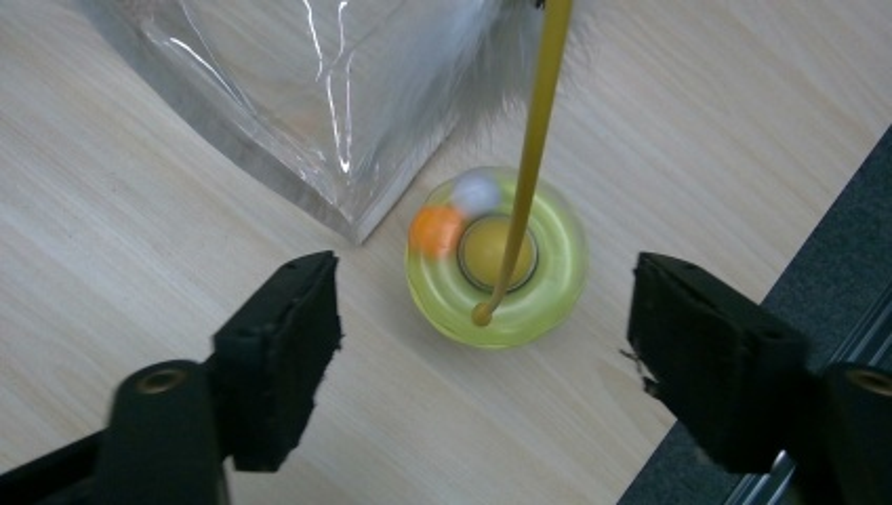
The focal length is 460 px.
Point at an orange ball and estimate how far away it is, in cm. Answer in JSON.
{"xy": [438, 226], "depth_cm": 20.8}
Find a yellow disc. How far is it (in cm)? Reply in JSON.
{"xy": [480, 249], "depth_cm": 20.5}
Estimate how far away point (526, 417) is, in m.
0.262
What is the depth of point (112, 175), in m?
0.252
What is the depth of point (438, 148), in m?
0.266
